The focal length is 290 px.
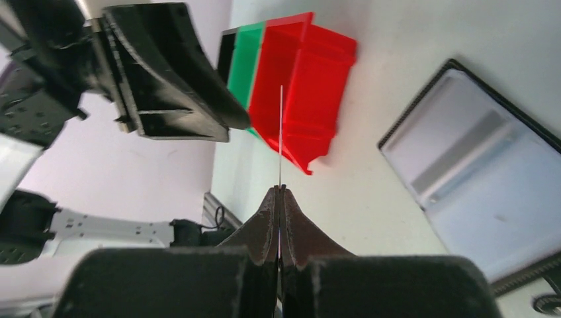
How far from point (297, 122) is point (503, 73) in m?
0.19

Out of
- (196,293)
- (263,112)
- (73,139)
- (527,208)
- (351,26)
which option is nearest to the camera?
(196,293)

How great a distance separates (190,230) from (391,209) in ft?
1.44

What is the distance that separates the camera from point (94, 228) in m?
0.47

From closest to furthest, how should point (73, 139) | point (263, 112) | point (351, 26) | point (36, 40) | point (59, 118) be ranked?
point (36, 40) < point (59, 118) < point (351, 26) < point (263, 112) < point (73, 139)

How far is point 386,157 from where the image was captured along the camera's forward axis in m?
0.28

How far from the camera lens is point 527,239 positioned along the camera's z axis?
0.573 feet

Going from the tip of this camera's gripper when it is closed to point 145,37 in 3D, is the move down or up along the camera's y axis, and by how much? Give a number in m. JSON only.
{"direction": "up", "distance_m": 0.107}

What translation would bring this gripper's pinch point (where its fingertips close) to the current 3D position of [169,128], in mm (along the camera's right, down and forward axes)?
(-92, -43, 87)

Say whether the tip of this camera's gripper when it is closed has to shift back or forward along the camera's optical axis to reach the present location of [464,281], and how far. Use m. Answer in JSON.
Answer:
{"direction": "back", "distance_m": 0.119}

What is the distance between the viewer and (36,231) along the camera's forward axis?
0.41m

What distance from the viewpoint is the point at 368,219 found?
306 mm

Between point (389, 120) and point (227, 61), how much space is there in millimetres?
400

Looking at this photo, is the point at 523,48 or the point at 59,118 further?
the point at 59,118

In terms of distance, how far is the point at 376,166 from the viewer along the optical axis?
301 millimetres

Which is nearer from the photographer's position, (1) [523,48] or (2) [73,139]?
(1) [523,48]

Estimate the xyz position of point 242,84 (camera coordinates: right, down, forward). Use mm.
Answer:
(-73, -135, 516)

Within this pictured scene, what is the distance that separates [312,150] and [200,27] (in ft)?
2.23

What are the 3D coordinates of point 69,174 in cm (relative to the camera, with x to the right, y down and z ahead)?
(-56.3, 4.1, 74.3)

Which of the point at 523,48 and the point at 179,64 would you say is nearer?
the point at 523,48

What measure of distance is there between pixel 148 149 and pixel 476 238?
826 millimetres

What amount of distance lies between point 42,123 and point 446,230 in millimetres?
384

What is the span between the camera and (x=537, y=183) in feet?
0.57

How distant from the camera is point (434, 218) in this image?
22.9 centimetres

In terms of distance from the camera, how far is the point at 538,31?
18.7 centimetres

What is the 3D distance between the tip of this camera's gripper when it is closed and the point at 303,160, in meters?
0.21

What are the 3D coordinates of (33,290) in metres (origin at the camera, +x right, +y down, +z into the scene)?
(-0.644, 0.339, 0.729)
